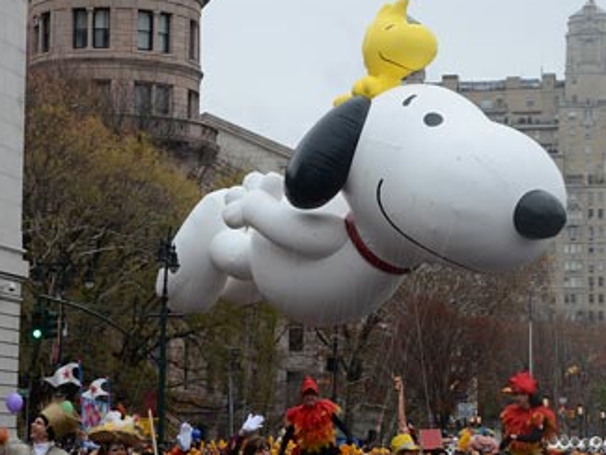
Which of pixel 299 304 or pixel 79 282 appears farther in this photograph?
pixel 79 282

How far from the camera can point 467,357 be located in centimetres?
7395

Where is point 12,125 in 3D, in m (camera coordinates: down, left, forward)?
(-2.48, 7.10, 43.48)

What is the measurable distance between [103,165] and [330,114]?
3599 centimetres

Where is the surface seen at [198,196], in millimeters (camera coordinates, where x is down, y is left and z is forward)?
(-963, 3268, 55995)

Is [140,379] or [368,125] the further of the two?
[140,379]

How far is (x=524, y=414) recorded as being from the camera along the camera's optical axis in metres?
17.1

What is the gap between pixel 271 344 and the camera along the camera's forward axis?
55.2 meters

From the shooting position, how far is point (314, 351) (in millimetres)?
76977

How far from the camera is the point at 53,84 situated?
58.0 metres

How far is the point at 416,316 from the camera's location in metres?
58.5

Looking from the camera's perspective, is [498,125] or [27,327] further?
[27,327]

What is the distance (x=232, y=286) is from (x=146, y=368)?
3605cm

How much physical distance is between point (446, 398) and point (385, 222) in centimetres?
5865

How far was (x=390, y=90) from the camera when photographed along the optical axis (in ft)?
52.7

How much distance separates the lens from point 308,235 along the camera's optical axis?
53.3 feet

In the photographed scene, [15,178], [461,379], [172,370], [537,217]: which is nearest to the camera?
[537,217]

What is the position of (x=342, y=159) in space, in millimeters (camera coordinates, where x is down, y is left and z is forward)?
(-588, -338, 15504)

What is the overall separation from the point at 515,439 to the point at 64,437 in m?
4.28

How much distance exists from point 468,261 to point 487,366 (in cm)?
6200

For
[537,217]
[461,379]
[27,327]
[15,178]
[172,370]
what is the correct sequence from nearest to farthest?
[537,217] < [15,178] < [27,327] < [172,370] < [461,379]

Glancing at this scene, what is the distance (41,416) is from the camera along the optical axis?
17.0 meters

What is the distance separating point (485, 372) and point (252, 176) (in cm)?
6129
